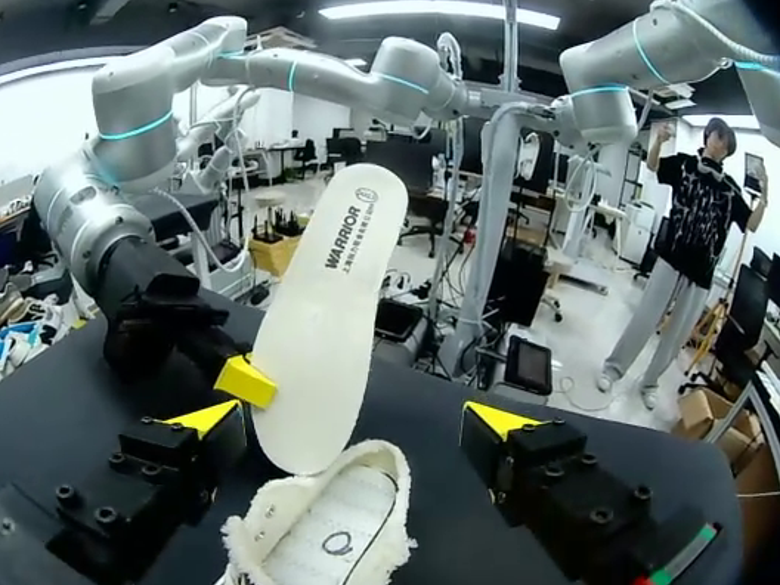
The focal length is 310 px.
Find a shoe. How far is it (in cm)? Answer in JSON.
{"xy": [316, 547], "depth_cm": 18.5}
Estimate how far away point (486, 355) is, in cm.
113.8
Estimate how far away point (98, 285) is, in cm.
21.1
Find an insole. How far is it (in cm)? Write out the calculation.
Position in the image: (316, 333)
Endpoints: (271, 305), (373, 328)
Apparent size = sqrt((373 - 271)^2 + (328 - 305)^2) = 105 px
Physical size ≈ 7.4 cm
Distance from the camera = focal length * physical size / apparent size = 310 * 7.4 / 105 = 21.8 cm
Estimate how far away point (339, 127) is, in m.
5.973
